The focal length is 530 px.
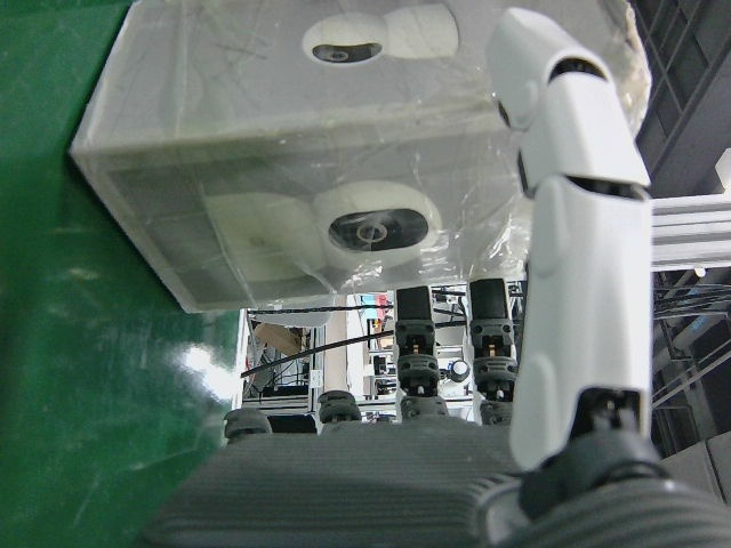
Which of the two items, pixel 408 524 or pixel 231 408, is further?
pixel 231 408

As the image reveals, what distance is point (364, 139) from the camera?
0.14 m

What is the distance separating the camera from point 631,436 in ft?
0.23

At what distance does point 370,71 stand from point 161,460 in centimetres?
15.8

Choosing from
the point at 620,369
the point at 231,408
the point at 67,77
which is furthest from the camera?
the point at 231,408

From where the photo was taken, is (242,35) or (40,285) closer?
(40,285)

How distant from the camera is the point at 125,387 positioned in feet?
0.58

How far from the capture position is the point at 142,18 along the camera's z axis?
17.8 cm

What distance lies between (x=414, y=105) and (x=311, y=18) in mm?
56

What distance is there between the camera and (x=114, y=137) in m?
0.14

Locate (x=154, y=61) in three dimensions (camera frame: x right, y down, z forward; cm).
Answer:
(-6.5, -6.6, 16.1)

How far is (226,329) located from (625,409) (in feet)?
0.78

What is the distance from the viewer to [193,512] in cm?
7.8

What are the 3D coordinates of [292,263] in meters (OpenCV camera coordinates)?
(-0.026, -0.005, 0.187)

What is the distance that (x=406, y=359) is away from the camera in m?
0.21

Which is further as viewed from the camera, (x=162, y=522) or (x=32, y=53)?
(x=32, y=53)

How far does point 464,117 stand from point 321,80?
4.1cm

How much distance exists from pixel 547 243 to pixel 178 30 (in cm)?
14.5

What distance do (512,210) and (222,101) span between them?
3.60 inches

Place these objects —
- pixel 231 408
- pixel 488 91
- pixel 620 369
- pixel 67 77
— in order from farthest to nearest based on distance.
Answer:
pixel 231 408, pixel 67 77, pixel 488 91, pixel 620 369

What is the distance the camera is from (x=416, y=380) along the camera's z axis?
0.21 meters

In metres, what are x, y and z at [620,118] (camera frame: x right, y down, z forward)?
(0.042, -0.026, 0.087)

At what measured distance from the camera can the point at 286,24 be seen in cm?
16.4
